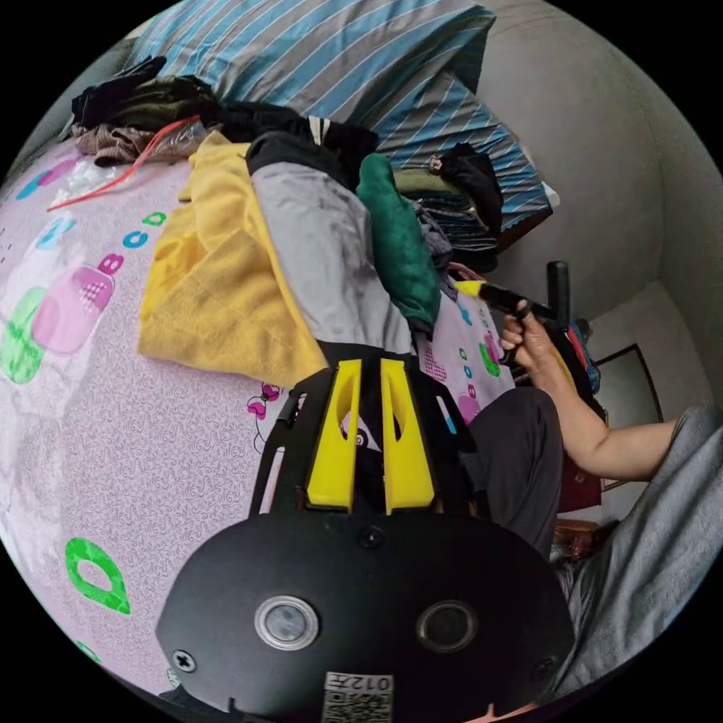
the spot at [211, 195] z-depth - 24.6 cm
farther of the spot at [225, 408] and the spot at [379, 533] - the spot at [225, 408]
the spot at [176, 292] depth value - 17.9 cm
